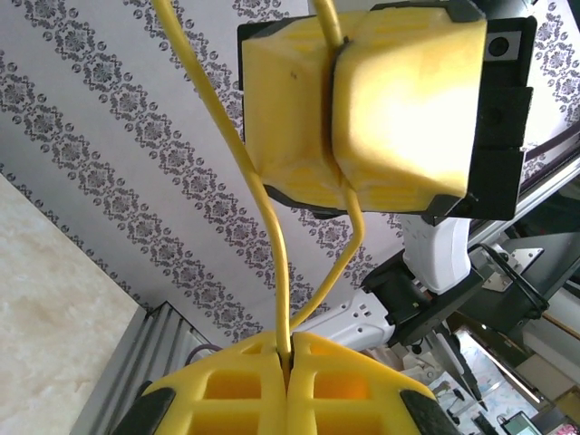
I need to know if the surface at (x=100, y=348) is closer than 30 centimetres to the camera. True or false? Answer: False
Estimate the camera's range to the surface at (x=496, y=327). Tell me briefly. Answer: The surface at (x=496, y=327) sits about 58.9 centimetres away.
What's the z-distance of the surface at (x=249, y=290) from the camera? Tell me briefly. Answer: It's 71.3 centimetres away.
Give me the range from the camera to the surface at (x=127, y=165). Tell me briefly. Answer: The depth is 62.3 centimetres.
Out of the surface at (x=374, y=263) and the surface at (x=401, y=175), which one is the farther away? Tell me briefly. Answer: Probably the surface at (x=374, y=263).
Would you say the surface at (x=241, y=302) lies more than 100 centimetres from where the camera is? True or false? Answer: False
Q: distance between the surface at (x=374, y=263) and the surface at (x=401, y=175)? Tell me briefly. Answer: That's roughly 69.7 centimetres.
